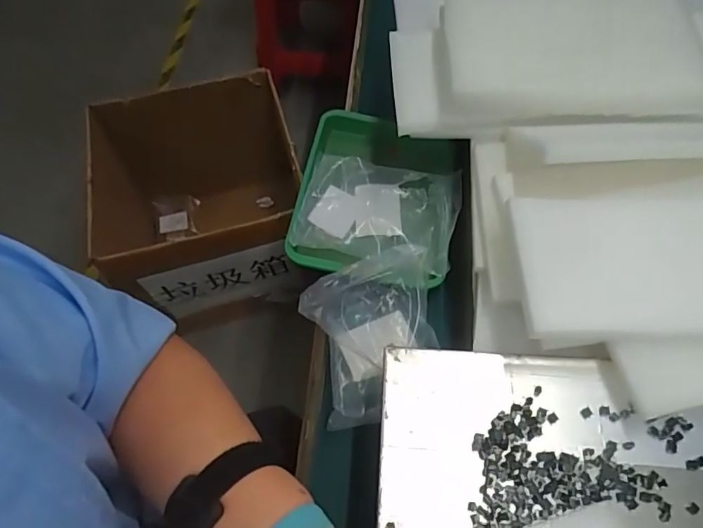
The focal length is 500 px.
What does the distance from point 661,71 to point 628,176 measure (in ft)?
0.550

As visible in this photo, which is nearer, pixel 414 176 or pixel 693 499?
pixel 693 499

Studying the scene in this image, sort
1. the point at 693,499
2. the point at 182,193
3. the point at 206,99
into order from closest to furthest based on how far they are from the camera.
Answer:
1. the point at 693,499
2. the point at 206,99
3. the point at 182,193

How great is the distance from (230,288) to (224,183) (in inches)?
15.97

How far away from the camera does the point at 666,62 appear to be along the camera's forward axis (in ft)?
1.693

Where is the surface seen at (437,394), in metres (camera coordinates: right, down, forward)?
(0.067, 0.102, 0.385)

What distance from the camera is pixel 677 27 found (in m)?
0.506

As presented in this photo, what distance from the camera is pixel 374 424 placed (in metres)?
0.453

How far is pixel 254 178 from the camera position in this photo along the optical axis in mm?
1406

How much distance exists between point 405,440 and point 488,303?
138 mm

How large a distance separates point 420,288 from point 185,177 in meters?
1.073

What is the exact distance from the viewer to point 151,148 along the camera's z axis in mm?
1328

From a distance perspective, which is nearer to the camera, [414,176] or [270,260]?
[414,176]

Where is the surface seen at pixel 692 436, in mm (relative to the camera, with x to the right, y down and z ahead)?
(252, 128, 351)

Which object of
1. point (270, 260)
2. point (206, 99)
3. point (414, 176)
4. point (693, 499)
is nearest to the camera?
point (693, 499)

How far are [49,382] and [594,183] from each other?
45.0 centimetres

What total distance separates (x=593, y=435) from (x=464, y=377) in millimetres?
103

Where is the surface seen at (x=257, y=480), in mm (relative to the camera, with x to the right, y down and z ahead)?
(-55, 129, 302)

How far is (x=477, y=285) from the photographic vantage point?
441mm

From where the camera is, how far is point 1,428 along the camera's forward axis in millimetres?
224

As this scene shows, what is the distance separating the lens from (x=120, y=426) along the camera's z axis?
329 millimetres

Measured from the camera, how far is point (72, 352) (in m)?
0.299

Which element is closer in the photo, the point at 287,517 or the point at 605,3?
the point at 287,517
